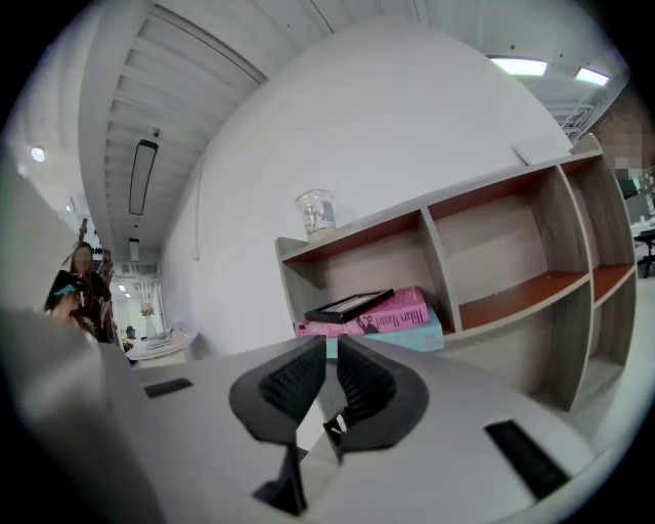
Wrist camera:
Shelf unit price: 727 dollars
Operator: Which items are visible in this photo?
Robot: The photo shows a wooden shelf unit, a patterned glass, a pink box or book, a light blue box or book, a black-framed object, ceiling lights and a black gripper.
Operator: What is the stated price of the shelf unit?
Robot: The stated price of the shelf unit is 727 dollars.
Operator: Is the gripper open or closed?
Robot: The gripper is slightly open, with a narrow gap between its two black fingers.
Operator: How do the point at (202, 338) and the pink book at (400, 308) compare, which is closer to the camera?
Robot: pink book at (400, 308)
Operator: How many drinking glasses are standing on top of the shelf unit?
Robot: There is one glass on top of the shelf unit.
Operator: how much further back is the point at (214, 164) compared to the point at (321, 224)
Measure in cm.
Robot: 57.5
